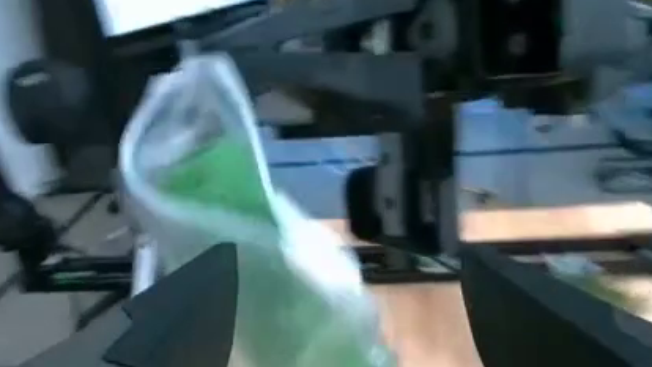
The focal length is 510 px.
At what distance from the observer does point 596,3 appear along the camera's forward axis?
0.17 metres

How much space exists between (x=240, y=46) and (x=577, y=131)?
3204mm

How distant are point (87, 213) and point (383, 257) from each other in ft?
8.21

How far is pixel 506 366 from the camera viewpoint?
8.8 cm

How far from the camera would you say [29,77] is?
1.74m

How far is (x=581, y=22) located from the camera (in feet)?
0.56

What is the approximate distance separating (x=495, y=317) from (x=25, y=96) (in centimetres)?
198.4

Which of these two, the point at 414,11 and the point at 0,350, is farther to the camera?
the point at 0,350

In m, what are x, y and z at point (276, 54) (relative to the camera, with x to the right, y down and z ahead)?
(-0.017, -0.044, 0.171)

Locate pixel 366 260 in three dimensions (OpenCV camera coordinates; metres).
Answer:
(0.060, 0.117, 0.778)

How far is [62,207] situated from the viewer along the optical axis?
9.602 ft

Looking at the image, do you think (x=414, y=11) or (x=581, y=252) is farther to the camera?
(x=581, y=252)

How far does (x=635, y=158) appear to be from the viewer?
2.55 meters

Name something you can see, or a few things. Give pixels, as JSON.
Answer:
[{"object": "green roll", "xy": [263, 270]}, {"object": "bag", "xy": [192, 128]}]

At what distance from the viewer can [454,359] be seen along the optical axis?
0.62m

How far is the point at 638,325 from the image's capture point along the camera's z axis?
0.232ft

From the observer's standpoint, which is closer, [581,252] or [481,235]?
[581,252]

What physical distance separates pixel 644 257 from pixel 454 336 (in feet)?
0.99
